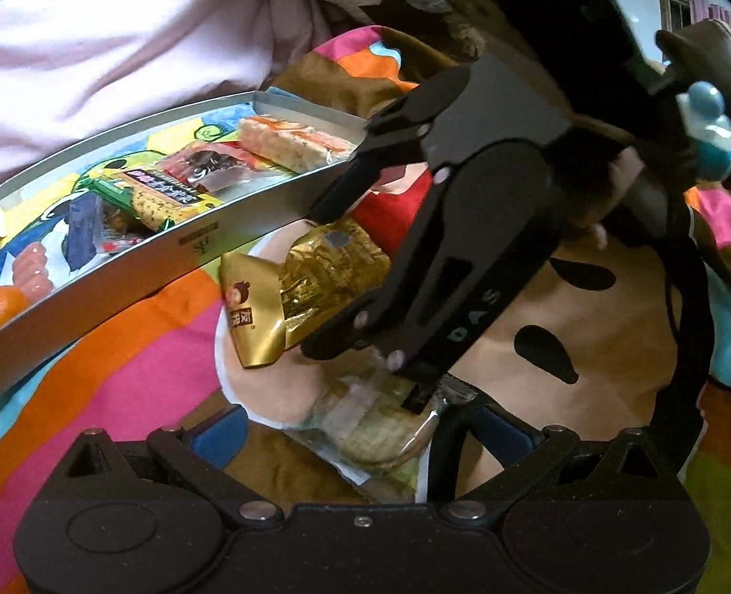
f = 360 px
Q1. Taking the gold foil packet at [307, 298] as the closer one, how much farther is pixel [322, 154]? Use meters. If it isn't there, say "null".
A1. 0.061 m.

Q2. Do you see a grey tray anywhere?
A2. Yes.

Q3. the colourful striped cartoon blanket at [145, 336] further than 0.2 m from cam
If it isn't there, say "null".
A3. No.

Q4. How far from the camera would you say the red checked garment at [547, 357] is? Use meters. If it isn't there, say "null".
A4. null

